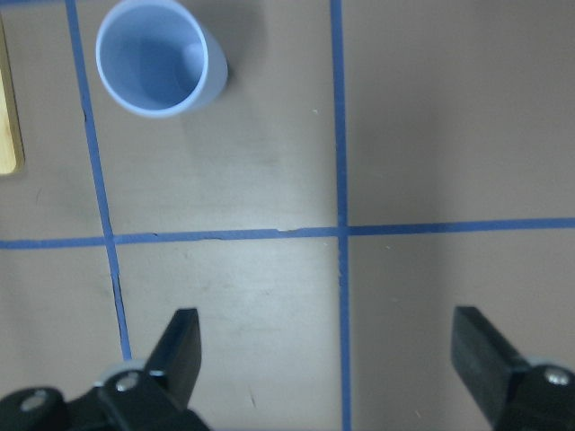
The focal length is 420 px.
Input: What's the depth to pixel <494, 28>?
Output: 35.6 cm
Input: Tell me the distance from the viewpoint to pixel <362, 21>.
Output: 36.4 cm
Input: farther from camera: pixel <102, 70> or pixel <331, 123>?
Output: Pixel <331, 123>
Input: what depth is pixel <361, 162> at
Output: 39.3 cm
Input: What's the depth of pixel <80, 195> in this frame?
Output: 42.7 cm
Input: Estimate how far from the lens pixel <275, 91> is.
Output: 38.5 cm
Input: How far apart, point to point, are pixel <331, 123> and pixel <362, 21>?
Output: 9.0 cm
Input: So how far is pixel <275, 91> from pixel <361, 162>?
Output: 10.4 cm
